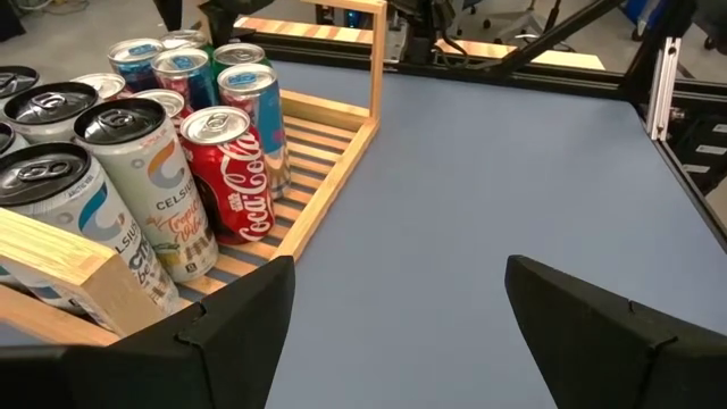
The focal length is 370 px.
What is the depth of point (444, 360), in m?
0.299
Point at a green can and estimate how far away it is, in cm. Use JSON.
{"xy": [241, 52], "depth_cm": 37.2}
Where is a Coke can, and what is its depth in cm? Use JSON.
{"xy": [220, 140], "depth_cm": 28.7}
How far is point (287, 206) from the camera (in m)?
0.410
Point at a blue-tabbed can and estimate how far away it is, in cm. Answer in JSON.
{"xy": [132, 52], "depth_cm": 35.9}
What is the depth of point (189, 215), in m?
0.289
